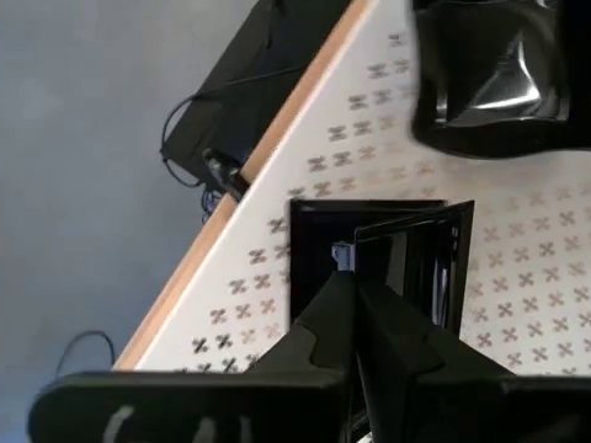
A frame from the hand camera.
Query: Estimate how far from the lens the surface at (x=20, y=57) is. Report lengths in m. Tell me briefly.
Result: About 1.26 metres.
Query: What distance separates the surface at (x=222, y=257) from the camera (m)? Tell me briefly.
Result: Maybe 0.18 metres.
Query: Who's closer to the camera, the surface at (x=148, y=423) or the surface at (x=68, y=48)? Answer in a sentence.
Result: Pretty sure it's the surface at (x=148, y=423).
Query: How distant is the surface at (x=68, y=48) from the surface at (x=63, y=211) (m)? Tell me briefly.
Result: Roughly 0.49 metres.
